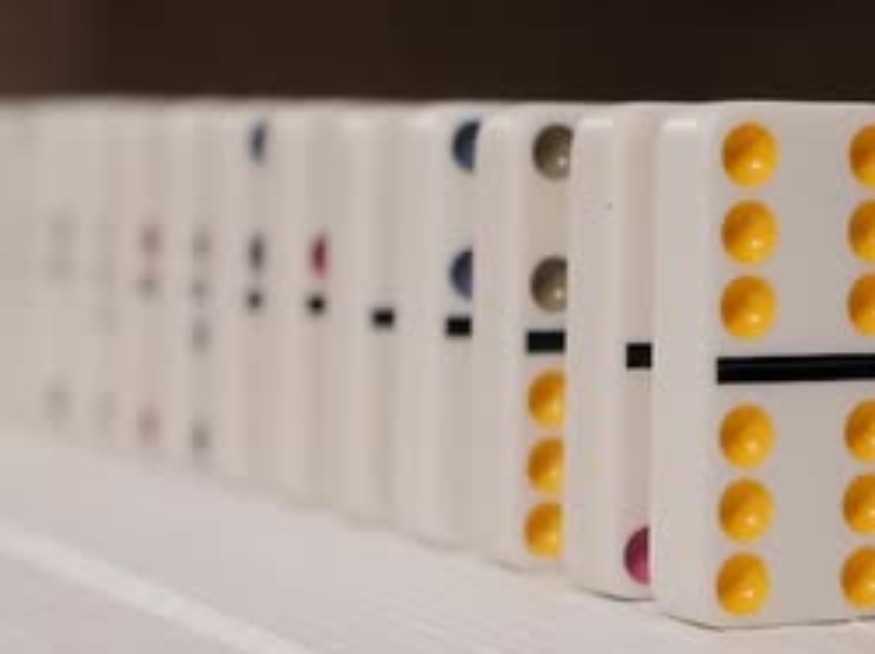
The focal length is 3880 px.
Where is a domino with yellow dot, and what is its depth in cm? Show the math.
Pixel: (778, 361)
Edge pixels: (771, 620), (785, 103)
Apparent size = √((785 - 771)² + (620 - 103)²) = 517 px
Physical size ≈ 5.3 cm
Depth = focal length · physical size / apparent size = 3880 · 5.3 / 517 = 39.8 cm
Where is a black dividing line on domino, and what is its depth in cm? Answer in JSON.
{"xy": [806, 368], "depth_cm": 39.6}
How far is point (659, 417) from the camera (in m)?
0.40
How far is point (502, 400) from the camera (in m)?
0.43
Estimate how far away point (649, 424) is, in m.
0.41
